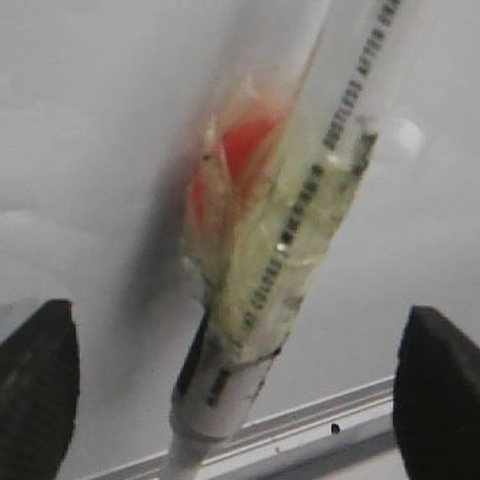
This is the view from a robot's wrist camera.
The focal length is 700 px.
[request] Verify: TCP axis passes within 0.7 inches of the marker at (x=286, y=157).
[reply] no
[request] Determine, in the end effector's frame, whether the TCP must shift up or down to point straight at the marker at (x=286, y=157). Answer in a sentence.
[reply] For pointing at the marker at (x=286, y=157), the required vertical shift in the gripper's own frame is up.
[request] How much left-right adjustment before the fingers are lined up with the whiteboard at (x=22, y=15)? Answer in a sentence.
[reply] Centering the tool tip on the whiteboard at (x=22, y=15) calls for a sideways translation of 0.029 meters left.
